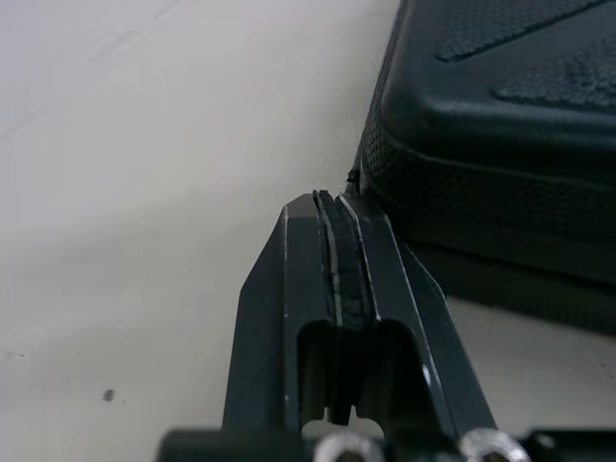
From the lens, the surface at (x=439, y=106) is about 6.5 cm away.
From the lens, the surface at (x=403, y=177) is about 7.0 cm away.
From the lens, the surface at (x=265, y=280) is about 6.2 cm away.
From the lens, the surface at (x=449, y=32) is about 7.5 cm away.
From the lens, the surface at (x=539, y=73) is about 6.6 cm away.
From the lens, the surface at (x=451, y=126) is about 6.4 cm away.
